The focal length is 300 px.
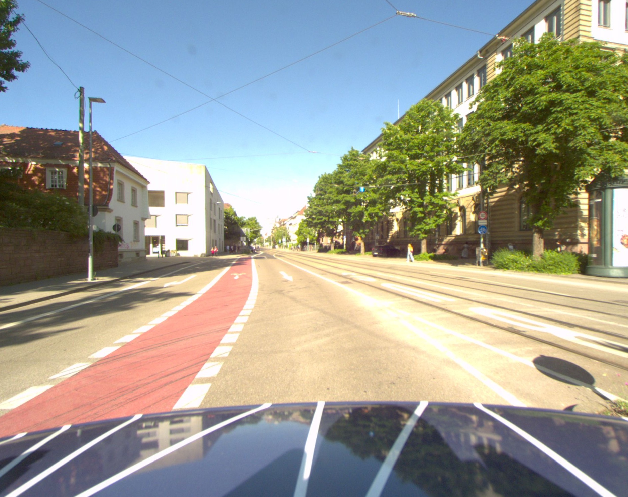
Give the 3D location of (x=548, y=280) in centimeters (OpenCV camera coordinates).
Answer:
(1097, 150, 1391)

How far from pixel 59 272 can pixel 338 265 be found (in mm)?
17172

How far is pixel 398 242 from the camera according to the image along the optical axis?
4469 cm

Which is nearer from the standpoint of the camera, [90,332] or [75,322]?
[90,332]

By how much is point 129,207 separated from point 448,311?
28.5m

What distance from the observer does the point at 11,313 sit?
9.00 metres

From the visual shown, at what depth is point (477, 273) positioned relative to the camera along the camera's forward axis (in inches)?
685

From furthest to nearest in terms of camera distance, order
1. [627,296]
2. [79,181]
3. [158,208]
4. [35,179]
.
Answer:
[158,208] > [35,179] > [79,181] > [627,296]

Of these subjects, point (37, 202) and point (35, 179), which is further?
point (35, 179)

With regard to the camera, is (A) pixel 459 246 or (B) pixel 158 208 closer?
(A) pixel 459 246

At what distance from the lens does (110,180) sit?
23225mm

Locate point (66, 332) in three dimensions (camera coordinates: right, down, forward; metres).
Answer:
(-5.33, 1.81, 6.71)

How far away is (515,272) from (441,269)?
4.17 metres

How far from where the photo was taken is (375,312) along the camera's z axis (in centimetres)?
758

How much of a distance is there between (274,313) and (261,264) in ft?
64.2

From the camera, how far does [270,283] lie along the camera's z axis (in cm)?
1384

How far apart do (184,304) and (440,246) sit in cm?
3146

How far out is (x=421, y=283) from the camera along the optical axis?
12.7 m

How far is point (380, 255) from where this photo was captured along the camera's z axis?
38.9 metres

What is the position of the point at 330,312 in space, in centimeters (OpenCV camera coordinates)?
(44, 162, 773)

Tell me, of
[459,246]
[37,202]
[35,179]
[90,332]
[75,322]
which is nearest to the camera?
[90,332]

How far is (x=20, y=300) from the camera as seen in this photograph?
1028 centimetres

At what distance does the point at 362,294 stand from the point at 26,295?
1189cm
